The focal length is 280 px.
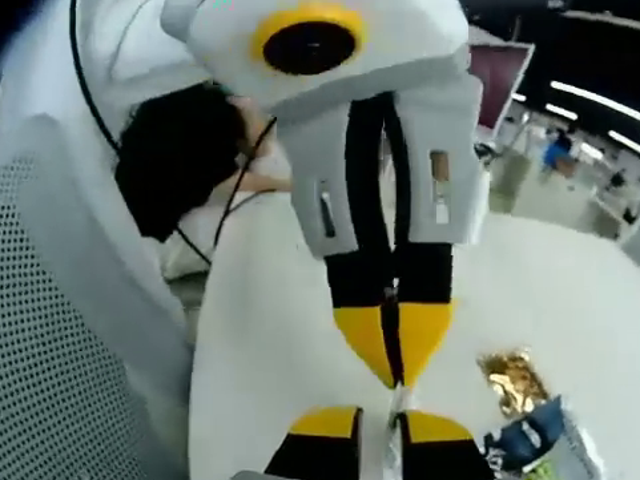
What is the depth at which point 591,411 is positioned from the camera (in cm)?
13.1

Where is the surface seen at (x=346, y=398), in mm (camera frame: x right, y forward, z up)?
(14, 165, -104)

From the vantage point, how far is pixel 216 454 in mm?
123

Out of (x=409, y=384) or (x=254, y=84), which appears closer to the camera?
(x=254, y=84)

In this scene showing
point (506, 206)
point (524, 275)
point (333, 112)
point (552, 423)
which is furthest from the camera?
point (506, 206)

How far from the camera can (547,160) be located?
197.2cm

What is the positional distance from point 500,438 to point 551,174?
2.629 meters

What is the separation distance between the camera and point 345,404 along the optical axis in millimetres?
160

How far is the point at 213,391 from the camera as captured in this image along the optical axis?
0.159 meters

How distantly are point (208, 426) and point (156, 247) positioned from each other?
22.05 inches

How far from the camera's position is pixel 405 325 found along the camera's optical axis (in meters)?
0.100

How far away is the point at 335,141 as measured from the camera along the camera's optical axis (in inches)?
4.15

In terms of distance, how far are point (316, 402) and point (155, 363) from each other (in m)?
0.116

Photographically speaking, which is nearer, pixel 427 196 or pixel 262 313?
pixel 427 196

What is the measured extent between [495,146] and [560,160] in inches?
94.18

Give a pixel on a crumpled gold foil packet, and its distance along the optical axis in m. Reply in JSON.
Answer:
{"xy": [510, 380], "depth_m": 0.172}

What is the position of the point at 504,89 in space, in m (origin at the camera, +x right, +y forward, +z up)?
(0.336, 0.411, 0.317)

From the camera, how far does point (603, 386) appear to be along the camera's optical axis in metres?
0.152
